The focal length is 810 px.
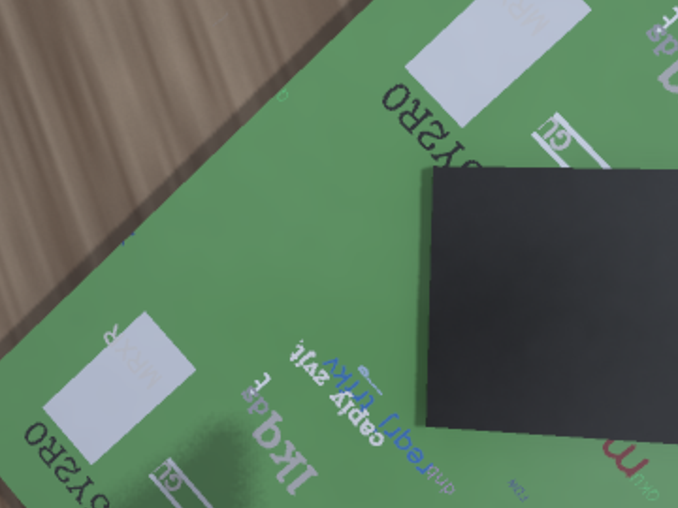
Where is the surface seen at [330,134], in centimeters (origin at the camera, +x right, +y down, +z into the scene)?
(-0.2, -2.7, 18.5)

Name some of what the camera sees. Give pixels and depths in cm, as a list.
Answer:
- tile [573,301]: 18.1 cm
- book [307,262]: 18.8 cm

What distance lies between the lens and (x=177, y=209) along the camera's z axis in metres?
0.190

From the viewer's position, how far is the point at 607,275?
0.588 ft

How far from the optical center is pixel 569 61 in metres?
0.179

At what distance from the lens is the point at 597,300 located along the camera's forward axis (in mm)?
180

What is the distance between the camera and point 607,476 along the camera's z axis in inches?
7.33

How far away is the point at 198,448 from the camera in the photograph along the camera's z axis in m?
0.195

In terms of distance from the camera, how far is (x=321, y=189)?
0.186 metres

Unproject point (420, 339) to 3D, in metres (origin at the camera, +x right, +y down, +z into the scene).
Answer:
(0.018, 0.019, 0.187)

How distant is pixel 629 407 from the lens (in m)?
0.181
